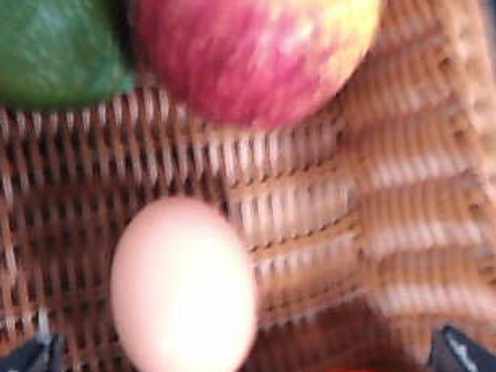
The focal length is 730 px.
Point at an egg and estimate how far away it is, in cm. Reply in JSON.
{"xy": [184, 293], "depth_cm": 20.9}
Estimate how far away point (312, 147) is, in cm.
26.0
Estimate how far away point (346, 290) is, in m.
0.26
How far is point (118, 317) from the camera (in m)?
0.22
